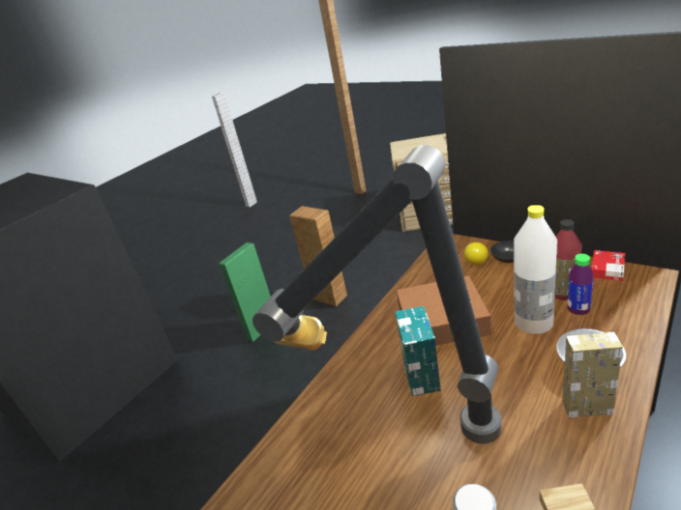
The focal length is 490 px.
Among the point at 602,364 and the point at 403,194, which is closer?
the point at 403,194

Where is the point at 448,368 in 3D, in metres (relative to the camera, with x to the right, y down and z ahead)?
(0.244, 0.257, 1.126)

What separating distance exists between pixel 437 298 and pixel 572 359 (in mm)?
402

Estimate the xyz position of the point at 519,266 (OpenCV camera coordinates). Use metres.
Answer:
(0.396, 0.024, 1.091)

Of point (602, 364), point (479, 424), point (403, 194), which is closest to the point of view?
point (403, 194)

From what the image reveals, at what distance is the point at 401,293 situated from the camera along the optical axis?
1.289 m

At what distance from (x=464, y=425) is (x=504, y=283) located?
50.5 centimetres

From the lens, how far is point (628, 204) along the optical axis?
53.35 inches

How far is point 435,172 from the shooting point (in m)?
0.702

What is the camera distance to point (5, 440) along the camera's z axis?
83.68 inches

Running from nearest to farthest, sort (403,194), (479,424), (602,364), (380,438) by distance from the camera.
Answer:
(403,194) < (602,364) < (479,424) < (380,438)

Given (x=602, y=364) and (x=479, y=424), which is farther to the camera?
(x=479, y=424)

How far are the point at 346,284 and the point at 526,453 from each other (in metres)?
1.743

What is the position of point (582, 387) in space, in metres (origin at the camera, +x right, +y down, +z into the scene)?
(0.448, 0.246, 0.919)

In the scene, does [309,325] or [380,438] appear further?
[380,438]

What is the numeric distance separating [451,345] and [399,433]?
0.272 m

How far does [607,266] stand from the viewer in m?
1.278

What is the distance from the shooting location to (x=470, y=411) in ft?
3.088

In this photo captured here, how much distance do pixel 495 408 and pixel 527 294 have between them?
278mm

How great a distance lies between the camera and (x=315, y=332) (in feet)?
3.064

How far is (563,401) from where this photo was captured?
0.987 metres

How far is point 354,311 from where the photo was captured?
2420mm

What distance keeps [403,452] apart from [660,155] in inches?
38.53
